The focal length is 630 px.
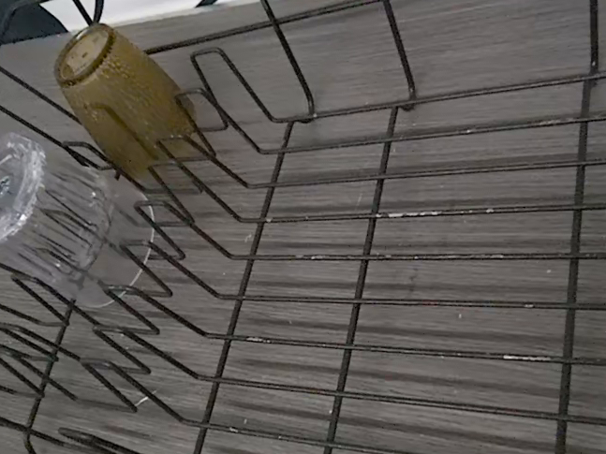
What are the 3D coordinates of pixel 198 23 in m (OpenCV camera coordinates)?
(-0.095, -0.166, 0.602)

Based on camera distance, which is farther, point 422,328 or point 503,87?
point 503,87

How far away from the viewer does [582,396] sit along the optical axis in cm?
28.9

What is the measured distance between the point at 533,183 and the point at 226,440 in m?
0.225

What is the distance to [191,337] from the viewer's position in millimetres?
413

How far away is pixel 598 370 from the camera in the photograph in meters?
0.292

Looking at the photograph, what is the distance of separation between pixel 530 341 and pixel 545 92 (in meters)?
0.151

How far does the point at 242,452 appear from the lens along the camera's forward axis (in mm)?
353

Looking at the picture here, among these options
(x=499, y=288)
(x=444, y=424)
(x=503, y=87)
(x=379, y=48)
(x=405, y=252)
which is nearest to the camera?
(x=444, y=424)

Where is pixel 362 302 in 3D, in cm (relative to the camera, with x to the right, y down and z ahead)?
(3.4, 4.3, 36.0)

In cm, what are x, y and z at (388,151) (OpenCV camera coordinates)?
(5.4, -4.2, 41.3)

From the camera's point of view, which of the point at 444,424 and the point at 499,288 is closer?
the point at 444,424

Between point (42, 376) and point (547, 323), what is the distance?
32.4 centimetres

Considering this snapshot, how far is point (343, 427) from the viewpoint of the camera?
1.092 feet

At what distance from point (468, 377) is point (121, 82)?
11.30 inches

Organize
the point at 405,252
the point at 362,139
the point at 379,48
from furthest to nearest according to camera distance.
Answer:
the point at 379,48, the point at 362,139, the point at 405,252

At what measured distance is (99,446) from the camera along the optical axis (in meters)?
0.389

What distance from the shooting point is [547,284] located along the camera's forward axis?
1.064 ft

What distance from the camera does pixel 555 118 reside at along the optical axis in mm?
375

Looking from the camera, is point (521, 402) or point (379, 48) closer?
point (521, 402)

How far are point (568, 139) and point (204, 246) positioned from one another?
24.3 centimetres

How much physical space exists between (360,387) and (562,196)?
0.485 feet

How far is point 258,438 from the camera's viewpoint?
352mm
